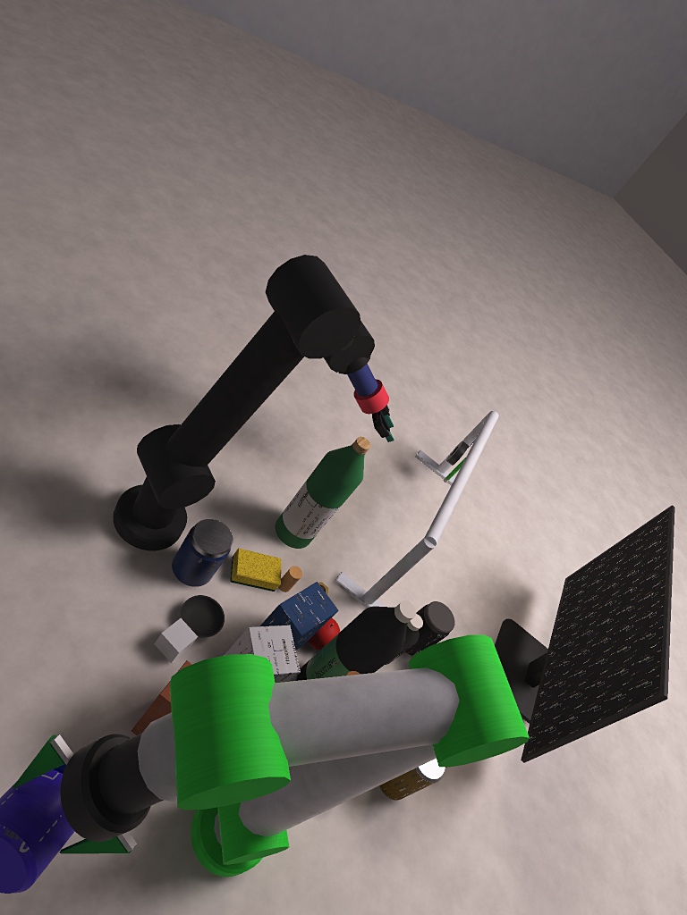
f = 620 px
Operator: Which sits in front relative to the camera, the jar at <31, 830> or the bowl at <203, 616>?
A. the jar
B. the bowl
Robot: A. the jar
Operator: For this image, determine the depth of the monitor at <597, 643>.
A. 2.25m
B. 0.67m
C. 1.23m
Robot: C. 1.23m
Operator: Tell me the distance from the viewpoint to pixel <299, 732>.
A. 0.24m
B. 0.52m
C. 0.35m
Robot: B. 0.52m
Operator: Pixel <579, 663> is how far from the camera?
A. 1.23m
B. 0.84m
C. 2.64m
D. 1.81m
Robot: A. 1.23m
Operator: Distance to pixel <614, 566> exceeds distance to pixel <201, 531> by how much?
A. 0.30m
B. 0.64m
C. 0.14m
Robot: A. 0.30m
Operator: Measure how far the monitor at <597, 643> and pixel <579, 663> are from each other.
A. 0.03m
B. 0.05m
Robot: B. 0.05m
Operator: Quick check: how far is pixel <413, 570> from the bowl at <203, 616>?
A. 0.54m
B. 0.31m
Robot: A. 0.54m
